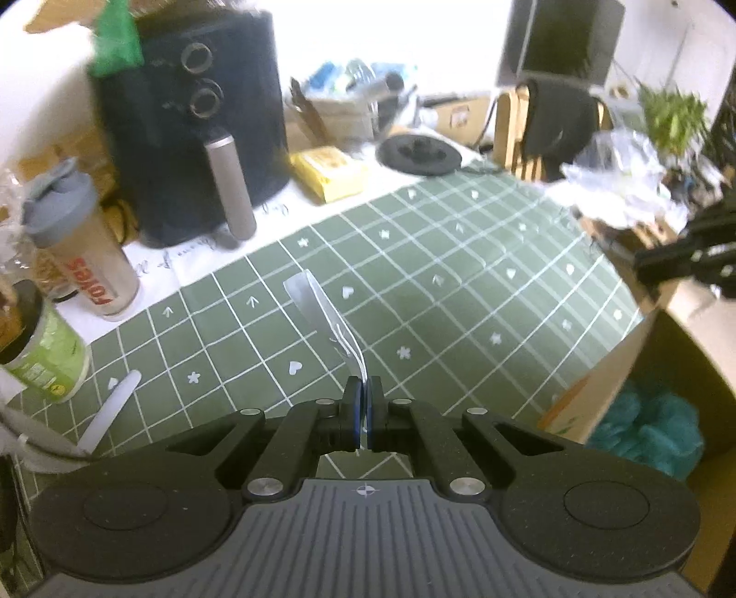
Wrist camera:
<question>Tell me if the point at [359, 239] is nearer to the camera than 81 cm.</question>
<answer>yes</answer>
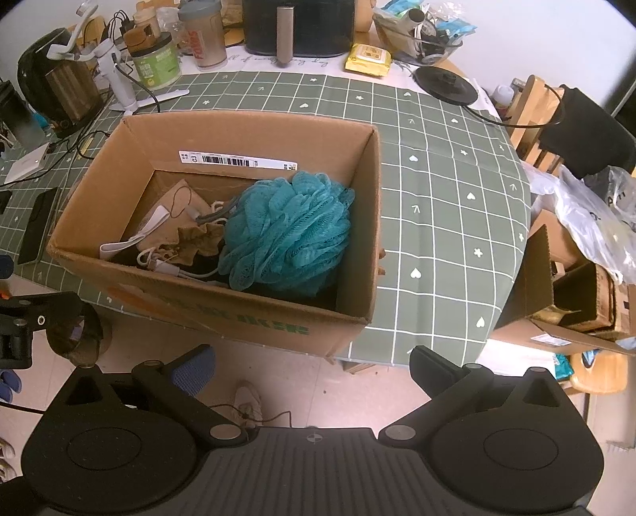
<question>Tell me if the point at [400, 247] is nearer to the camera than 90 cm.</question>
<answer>yes</answer>
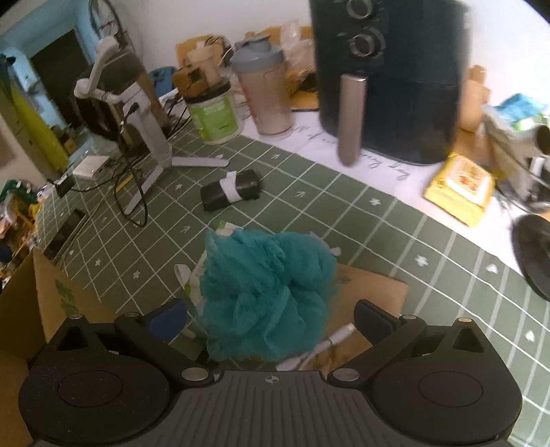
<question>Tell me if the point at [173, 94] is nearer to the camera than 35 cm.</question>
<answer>no</answer>
